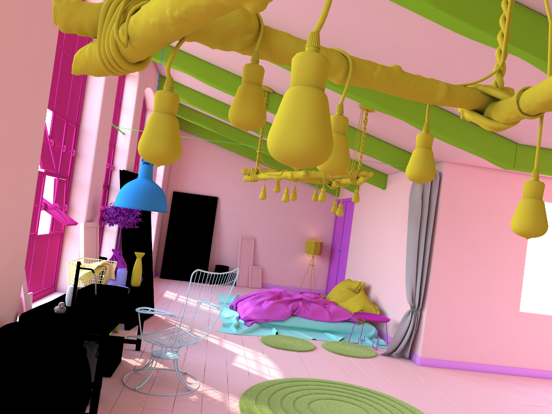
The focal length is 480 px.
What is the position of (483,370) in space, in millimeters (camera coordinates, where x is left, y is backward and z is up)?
(-2985, -6885, -2269)

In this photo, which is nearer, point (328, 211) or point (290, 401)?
point (290, 401)

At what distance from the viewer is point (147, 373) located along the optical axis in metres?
4.65

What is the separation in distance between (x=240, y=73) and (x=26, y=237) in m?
4.02

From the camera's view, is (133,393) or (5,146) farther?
(133,393)

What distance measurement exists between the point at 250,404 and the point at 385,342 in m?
4.17

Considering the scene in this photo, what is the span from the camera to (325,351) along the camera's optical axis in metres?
6.90

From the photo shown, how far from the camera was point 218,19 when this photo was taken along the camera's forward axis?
1.23 meters

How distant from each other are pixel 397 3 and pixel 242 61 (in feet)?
11.2

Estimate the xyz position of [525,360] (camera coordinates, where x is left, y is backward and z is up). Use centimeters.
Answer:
(-364, -698, -216)

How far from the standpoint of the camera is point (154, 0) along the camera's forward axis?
1.04 meters

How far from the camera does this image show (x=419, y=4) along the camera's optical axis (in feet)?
9.72

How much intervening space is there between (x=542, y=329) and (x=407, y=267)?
7.23 feet

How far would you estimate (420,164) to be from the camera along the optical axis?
162 cm

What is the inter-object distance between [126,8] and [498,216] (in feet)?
22.3

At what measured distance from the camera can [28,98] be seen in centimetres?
329

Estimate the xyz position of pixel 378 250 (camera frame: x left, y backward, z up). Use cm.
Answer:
(-195, -910, -72)

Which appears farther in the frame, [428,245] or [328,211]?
[328,211]

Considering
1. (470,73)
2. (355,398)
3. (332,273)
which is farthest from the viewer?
(332,273)

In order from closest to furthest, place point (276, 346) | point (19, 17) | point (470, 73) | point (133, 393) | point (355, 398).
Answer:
point (19, 17) → point (470, 73) → point (133, 393) → point (355, 398) → point (276, 346)

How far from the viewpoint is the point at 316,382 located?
208 inches

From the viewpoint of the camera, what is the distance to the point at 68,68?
4.62 meters

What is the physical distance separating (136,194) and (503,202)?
17.1 feet
